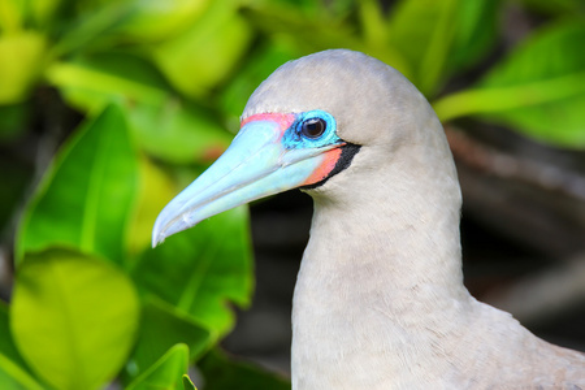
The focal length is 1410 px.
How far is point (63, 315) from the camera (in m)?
0.75
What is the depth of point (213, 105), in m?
0.96
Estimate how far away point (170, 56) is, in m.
0.96
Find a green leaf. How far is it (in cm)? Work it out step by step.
Location: (86, 193)
Endpoints: (18, 260), (122, 113)
Apparent size = sqrt((122 - 18)**2 + (260 - 113)**2) = 180 px
Actual size ~ 10.5 cm
Distance = focal length * actual size / apparent size = 1410 * 10.5 / 180 = 82.2 cm
